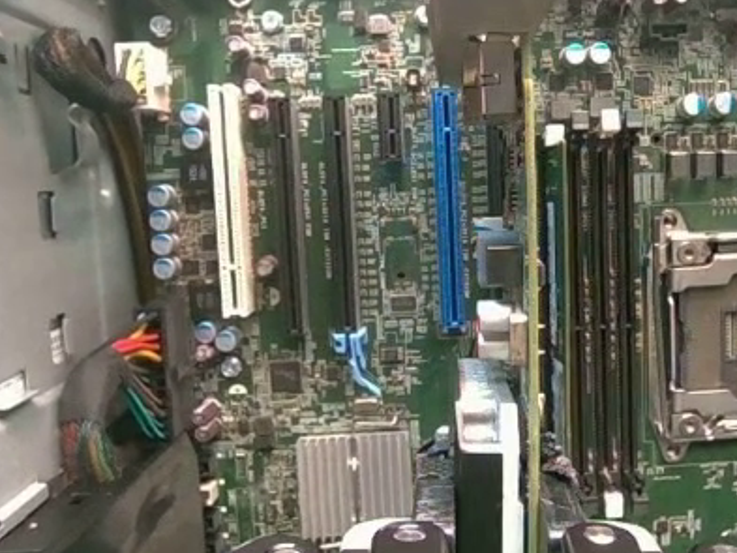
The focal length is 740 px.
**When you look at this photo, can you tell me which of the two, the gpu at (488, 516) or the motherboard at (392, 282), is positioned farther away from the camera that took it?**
the motherboard

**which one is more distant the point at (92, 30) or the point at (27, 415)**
the point at (92, 30)

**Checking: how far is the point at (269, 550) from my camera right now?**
about 4.1 in

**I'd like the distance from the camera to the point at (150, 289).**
about 11.6 in

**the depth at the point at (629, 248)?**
about 11.0 in

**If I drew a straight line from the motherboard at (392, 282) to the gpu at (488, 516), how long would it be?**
about 6.7 in

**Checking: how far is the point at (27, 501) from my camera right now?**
about 8.3 in

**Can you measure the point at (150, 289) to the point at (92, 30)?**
about 3.8 in

